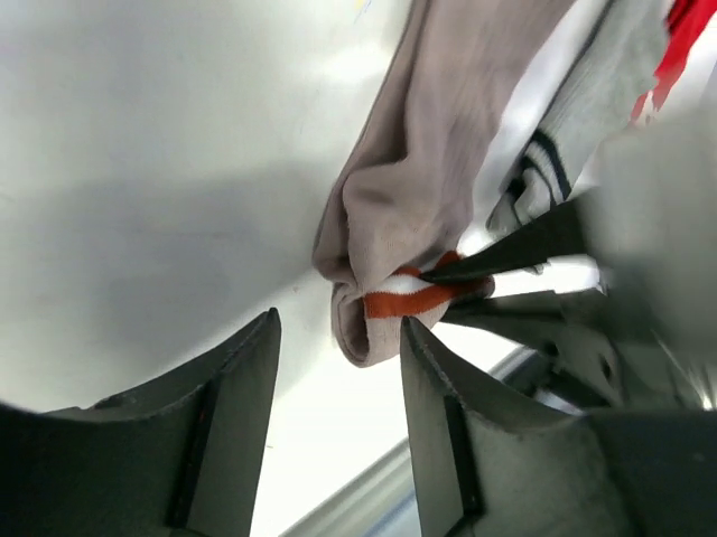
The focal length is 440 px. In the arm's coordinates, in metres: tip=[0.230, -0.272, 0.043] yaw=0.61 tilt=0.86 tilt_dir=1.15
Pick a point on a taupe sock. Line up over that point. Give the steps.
Taupe sock: pixel (420, 168)
Going straight down, the gripper lands at: (282, 288)
Gap right in the image ≈ 0.061 m
Gap up in the image ≈ 0.039 m
Image right, in the arm's axes = (cos(yaw), sin(yaw)) = (cos(0.61), sin(0.61)) = (0.820, 0.573)
Image up, in the arm's axes = (-sin(yaw), cos(yaw)) = (-0.573, 0.820)
Move = gap right × image right + gap up × image up = 0.061 × (0.820, 0.573) + 0.039 × (-0.573, 0.820) = (0.028, 0.067) m
Goal = tip + move = (0.230, -0.272) + (0.028, 0.067) = (0.258, -0.205) m
Length of the move = √(0.028² + 0.067²) = 0.073 m
Lined up to begin with (within 0.02 m)? 0.073 ≥ 0.02, so no
